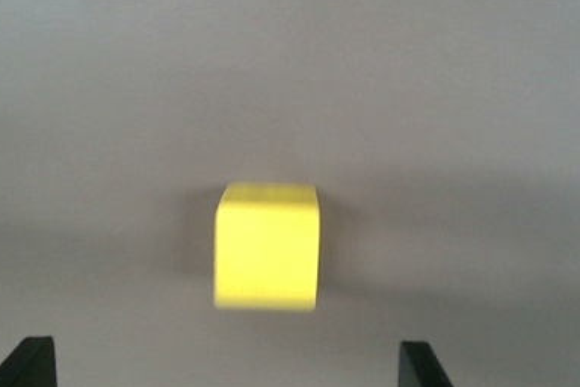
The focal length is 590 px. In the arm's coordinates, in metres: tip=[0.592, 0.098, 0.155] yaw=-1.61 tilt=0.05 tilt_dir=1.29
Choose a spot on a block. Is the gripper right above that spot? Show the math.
Block: pixel (268, 248)
Going straight down, the gripper lands at: (257, 243)
Gap right in the image ≈ 0.004 m
Gap up in the image ≈ -0.003 m
Image right, in the arm's axes = (cos(yaw), sin(yaw)) = (cos(-1.61), sin(-1.61)) = (-0.039, -0.999)
Image up, in the arm's axes = (-sin(yaw), cos(yaw)) = (0.999, -0.039)
Move = gap right × image right + gap up × image up = 0.004 × (-0.039, -0.999) + (-0.003) × (0.999, -0.039) = (-0.003, -0.004) m
Target = tip + move = (0.592, 0.098) + (-0.003, -0.004) = (0.589, 0.094) m
Length of the move = √((-0.003)² + (-0.004)²) = 0.005 m
Lined up (within 0.02 m)? 0.005 < 0.02, so yes
